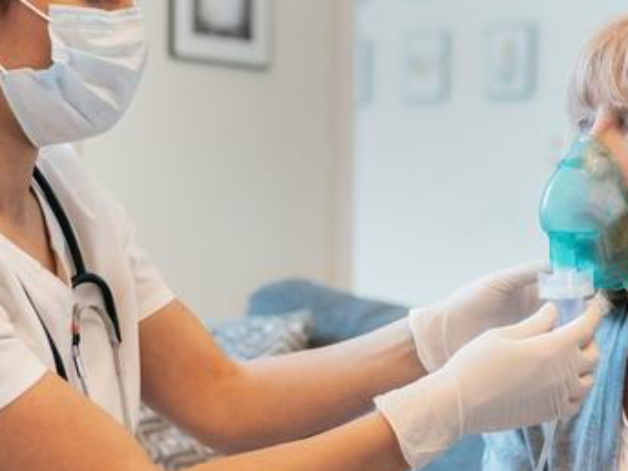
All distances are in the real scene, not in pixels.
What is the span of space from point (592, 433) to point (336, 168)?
2.50 meters

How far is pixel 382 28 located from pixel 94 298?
15.5 feet

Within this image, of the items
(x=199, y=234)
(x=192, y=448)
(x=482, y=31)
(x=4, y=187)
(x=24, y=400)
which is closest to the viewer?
(x=24, y=400)

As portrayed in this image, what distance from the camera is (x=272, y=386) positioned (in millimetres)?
1539

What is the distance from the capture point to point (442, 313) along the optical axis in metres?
1.54

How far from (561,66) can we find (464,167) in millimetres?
662

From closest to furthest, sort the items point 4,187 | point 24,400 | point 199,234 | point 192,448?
point 24,400, point 4,187, point 192,448, point 199,234

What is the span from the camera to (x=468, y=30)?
5614mm

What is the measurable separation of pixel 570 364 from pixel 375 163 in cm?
486

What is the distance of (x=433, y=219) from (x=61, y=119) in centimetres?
459

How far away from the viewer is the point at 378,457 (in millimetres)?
1122

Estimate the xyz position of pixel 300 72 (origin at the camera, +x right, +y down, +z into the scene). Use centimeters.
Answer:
(-4, -49, 372)

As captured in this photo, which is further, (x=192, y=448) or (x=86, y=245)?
(x=192, y=448)

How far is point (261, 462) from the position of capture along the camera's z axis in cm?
111

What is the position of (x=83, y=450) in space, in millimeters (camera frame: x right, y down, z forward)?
(-201, 187, 1062)

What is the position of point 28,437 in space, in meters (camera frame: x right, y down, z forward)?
(-0.24, 0.17, 1.05)

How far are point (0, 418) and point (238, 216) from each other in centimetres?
250

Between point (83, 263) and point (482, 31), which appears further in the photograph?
point (482, 31)

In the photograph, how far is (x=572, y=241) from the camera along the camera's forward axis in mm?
1283

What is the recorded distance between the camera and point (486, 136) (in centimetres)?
556

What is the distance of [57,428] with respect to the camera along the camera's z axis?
1058mm

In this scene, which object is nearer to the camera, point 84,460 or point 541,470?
point 84,460

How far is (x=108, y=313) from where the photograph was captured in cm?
137
